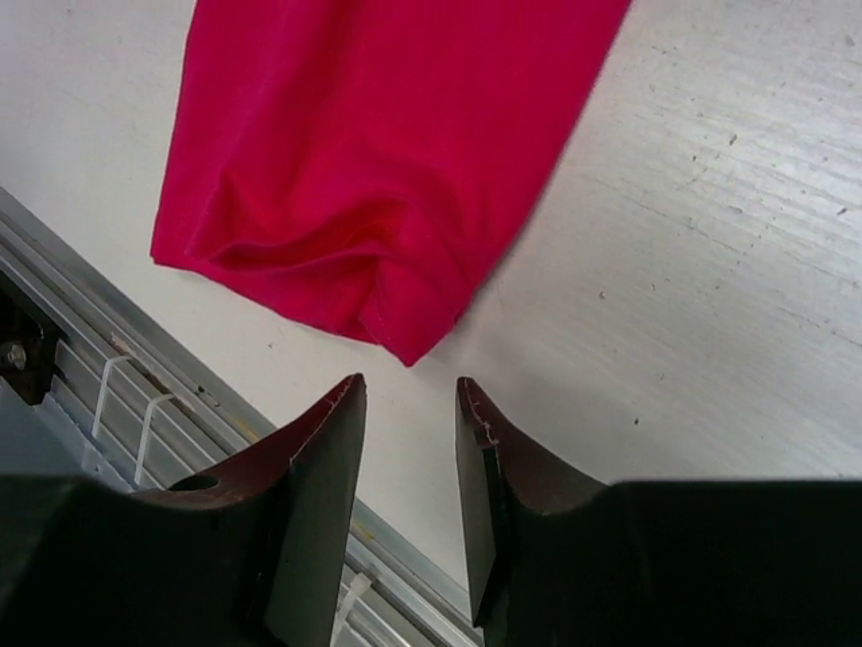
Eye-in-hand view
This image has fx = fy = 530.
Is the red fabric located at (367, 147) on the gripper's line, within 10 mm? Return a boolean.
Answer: false
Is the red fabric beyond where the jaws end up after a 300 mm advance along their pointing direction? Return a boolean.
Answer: false
